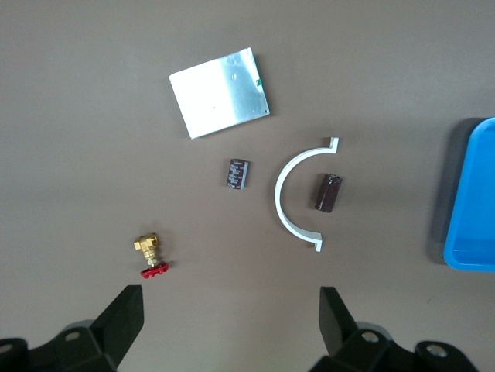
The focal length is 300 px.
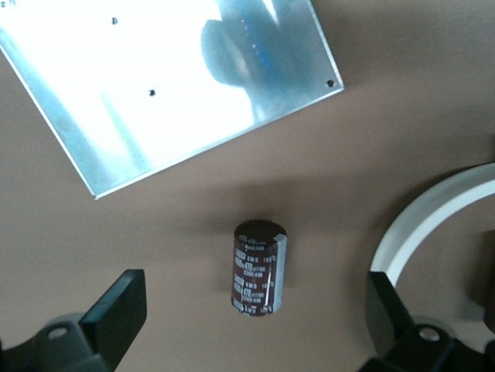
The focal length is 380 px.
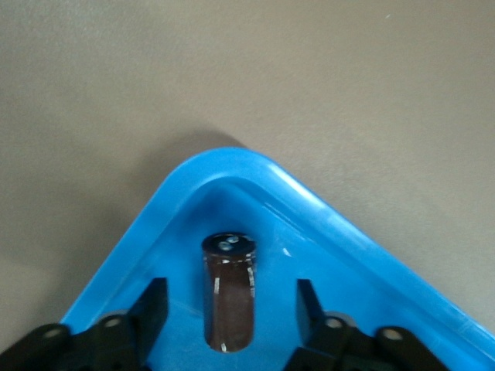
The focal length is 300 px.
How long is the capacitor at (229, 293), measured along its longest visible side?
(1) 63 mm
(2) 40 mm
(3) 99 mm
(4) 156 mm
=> 1
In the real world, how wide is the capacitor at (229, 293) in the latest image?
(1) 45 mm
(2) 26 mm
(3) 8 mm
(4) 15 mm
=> 2
